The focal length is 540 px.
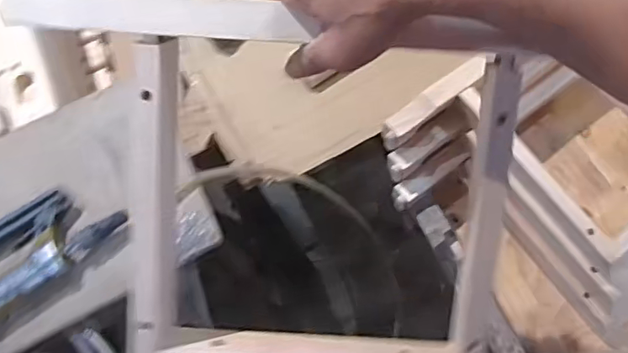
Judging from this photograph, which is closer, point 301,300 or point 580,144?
point 580,144

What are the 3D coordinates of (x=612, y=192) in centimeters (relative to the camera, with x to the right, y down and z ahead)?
(43.5, 2.3, 75.0)

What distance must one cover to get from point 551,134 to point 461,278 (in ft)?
1.502

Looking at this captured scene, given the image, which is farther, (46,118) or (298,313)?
(298,313)

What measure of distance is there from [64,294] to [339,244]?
3.215 feet

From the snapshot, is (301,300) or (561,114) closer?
(561,114)

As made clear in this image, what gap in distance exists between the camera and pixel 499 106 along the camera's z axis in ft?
1.294

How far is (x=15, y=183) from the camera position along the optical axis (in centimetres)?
78.9

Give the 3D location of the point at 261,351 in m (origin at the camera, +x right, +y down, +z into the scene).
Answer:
(-0.042, 0.150, 0.491)

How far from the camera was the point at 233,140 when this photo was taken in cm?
86.2

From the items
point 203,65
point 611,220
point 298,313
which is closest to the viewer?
point 611,220

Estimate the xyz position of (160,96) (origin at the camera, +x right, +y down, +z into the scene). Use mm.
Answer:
(-113, -61, 420)

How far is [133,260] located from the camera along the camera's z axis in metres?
0.461

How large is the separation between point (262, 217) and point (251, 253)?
0.316ft

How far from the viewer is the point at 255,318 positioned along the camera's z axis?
144.3cm

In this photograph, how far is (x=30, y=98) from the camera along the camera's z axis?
831 millimetres

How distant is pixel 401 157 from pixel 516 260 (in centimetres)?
22.6

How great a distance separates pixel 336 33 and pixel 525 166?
387mm

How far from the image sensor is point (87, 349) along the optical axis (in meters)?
0.667

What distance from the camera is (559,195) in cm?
62.9

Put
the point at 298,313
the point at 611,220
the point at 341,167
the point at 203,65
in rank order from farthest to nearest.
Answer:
the point at 341,167 → the point at 298,313 → the point at 203,65 → the point at 611,220

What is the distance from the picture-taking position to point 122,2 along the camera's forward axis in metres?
0.397

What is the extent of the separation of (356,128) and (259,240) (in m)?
0.687
